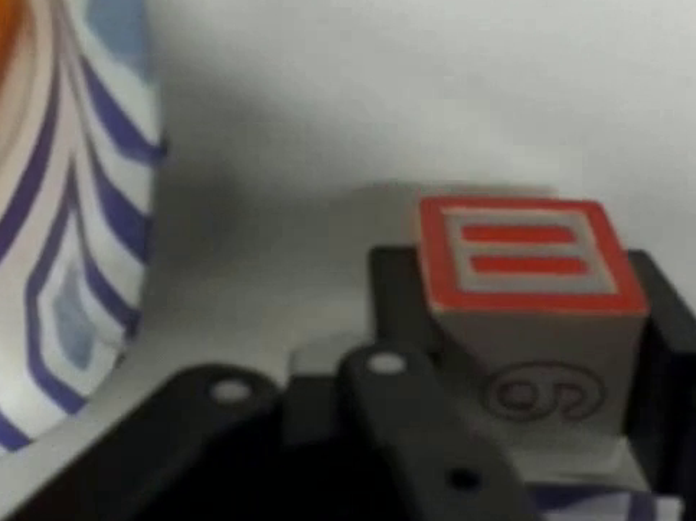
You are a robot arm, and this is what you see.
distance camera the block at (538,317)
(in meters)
0.141 meters
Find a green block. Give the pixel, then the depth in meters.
I don't see the green block anywhere in the frame.
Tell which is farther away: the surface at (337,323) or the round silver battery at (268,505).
There isn't a round silver battery in this view.
